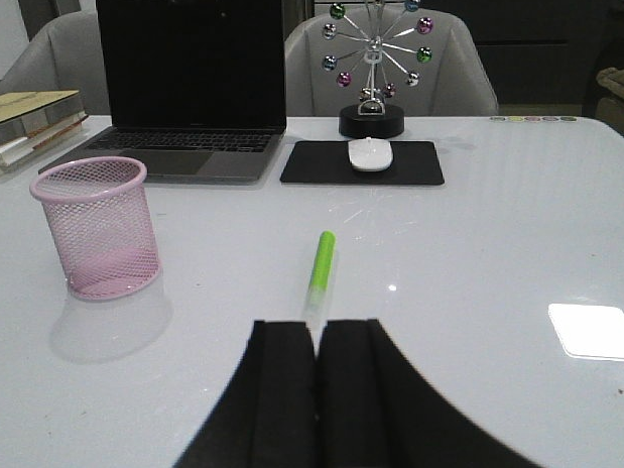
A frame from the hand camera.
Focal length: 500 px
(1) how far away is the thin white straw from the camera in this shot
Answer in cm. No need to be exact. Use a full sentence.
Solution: I can't find the thin white straw in this picture.
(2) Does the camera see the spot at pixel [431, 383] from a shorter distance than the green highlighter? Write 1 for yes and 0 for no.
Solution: 1
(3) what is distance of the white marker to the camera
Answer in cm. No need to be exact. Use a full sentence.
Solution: I don't see the white marker anywhere in the frame.
